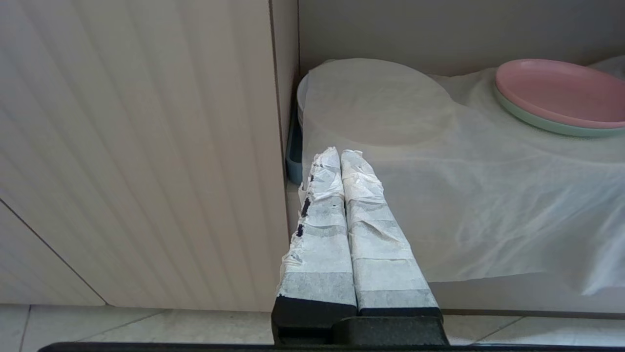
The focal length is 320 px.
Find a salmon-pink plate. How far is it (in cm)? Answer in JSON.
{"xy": [572, 94], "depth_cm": 50.4}
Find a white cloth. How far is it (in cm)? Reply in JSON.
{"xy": [504, 191], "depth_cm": 41.1}
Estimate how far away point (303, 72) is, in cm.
68.6
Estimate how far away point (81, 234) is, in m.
0.499
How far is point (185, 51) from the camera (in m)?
0.292
